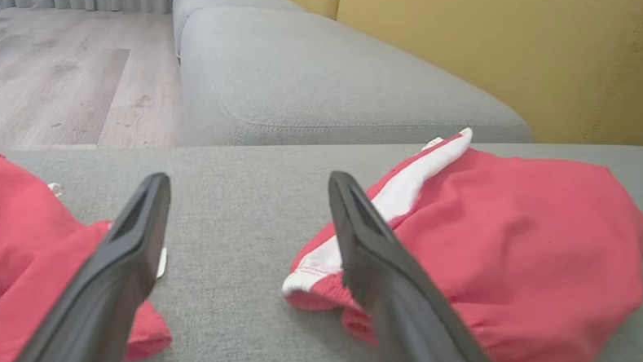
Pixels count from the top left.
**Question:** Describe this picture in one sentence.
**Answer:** Two dark gripper fingers reach over a grey sofa with red and white fabric lying on it, in front of a yellow cushion or backrest and a pale wood-look floor.

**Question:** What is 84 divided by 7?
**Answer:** It is 12.

**Question:** Say the depth of the yellow backrest near (543,7). Measure in inches. Leave out the unit.
**Answer:** 30.0

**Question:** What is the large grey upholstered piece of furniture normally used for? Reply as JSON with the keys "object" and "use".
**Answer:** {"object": "sofa", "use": "sitting or lounging on"}

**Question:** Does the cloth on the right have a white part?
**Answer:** Yes, it has a white band.

**Question:** What's the depth of pixel (498,262) in this frame? Measure in inches. Leave out the unit.
**Answer:** 9.0

**Question:** Camera distance of pixel (429,249)? Measure in inches. Leave out the unit.
**Answer:** 9.6

